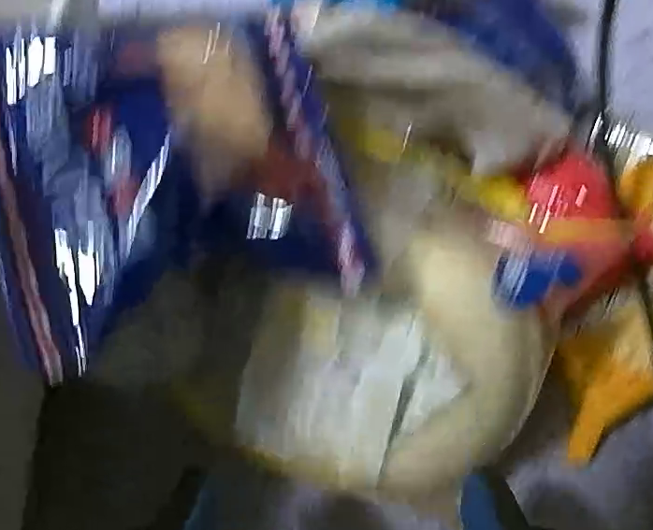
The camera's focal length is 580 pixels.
<question>Farther one, pixel (137, 87) or pixel (376, 421)?</question>
<answer>pixel (376, 421)</answer>
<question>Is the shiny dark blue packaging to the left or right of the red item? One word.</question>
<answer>Left</answer>
<question>distance from pixel (117, 265) to the point at (127, 207), in centimeters? No need to be exact.</question>
<answer>1</answer>
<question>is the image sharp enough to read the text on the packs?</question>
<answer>No, it's too blurry.</answer>
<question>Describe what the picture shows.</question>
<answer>A motion-blurred close-up of a pile of packaged goods, with shiny dark blue packaging on the left, a pale clear-looking pack in the middle, and red and orange items on the right.</answer>
<question>Need the closer of the point at (380, 393) and the point at (127, 207) to the camera.</question>
<answer>point at (127, 207)</answer>
